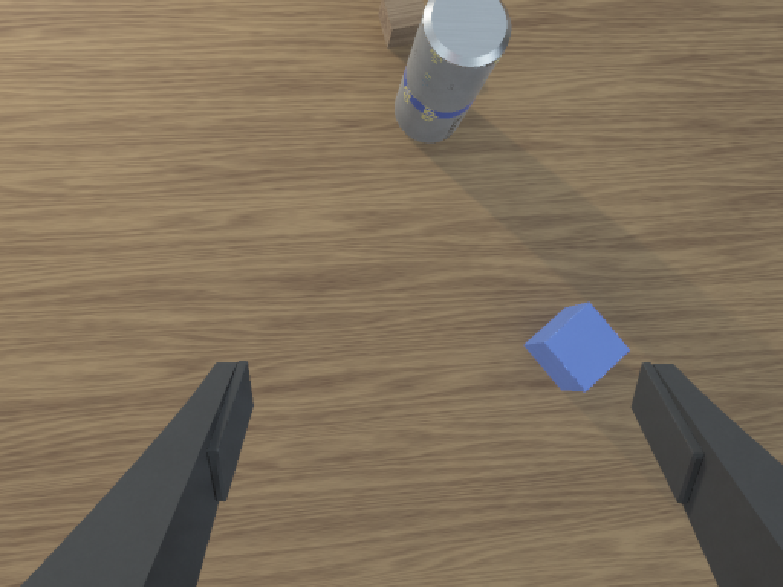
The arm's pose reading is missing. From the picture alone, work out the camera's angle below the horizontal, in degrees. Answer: 80 degrees.
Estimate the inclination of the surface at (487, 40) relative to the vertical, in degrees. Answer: 90 degrees.
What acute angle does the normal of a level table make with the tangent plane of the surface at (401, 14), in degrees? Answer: 90 degrees.
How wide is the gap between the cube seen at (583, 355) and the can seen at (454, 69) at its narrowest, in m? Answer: 0.160 metres.
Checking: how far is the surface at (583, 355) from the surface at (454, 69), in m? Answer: 0.213 metres.
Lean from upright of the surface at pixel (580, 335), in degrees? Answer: 90 degrees.
